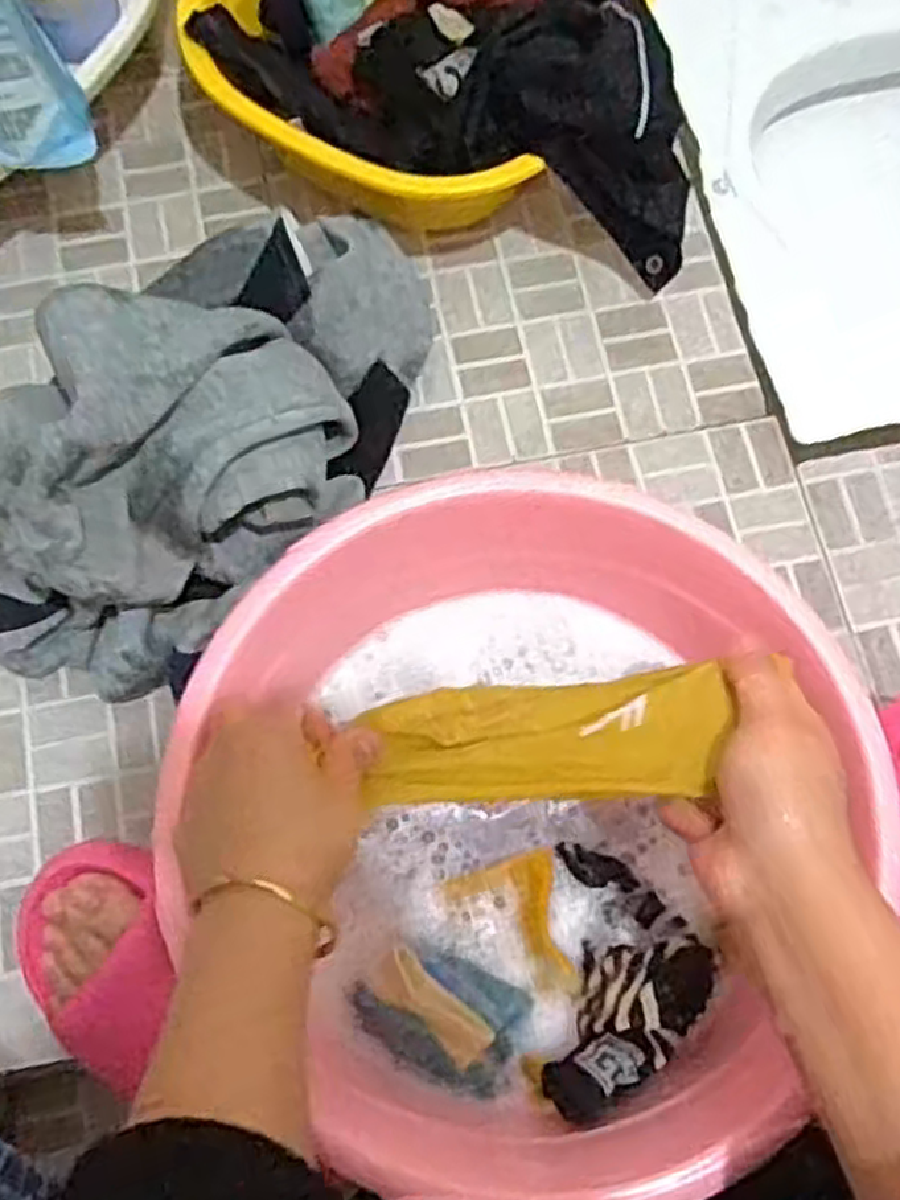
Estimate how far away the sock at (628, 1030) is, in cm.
54.8
